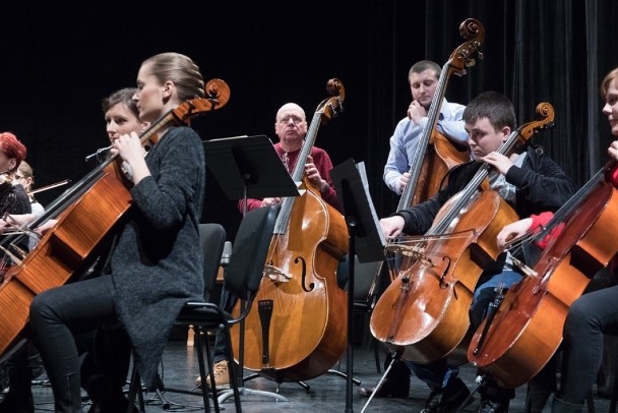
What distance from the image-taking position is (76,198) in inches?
119

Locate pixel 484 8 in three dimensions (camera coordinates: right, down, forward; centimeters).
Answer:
(113, -128, 626)

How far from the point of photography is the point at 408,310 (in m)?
3.59

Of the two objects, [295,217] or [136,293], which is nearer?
[136,293]

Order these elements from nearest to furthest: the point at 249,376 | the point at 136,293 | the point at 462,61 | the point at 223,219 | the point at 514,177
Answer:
the point at 136,293 → the point at 514,177 → the point at 462,61 → the point at 249,376 → the point at 223,219

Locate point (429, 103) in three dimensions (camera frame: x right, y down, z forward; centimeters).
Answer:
(62, -53, 499)

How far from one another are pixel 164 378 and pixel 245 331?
3.95 ft

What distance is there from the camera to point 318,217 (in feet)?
14.5

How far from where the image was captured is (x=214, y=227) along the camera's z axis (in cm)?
419

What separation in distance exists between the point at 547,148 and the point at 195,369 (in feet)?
8.07

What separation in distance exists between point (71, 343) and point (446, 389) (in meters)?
1.66

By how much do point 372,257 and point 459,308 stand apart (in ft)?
1.44

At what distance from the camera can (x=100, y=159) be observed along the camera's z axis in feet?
14.3

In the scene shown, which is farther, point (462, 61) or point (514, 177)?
point (462, 61)

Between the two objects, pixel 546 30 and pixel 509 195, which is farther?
pixel 546 30

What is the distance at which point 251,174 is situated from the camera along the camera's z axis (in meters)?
4.04

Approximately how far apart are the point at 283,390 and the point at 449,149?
1.55m

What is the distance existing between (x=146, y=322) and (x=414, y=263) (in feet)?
3.94

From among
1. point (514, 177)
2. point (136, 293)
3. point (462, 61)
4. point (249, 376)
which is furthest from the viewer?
point (249, 376)

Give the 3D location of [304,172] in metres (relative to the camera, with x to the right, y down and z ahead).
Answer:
(-0.02, -0.16, 4.58)

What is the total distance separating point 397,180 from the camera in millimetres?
5007

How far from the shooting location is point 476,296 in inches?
149

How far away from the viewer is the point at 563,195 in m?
3.66
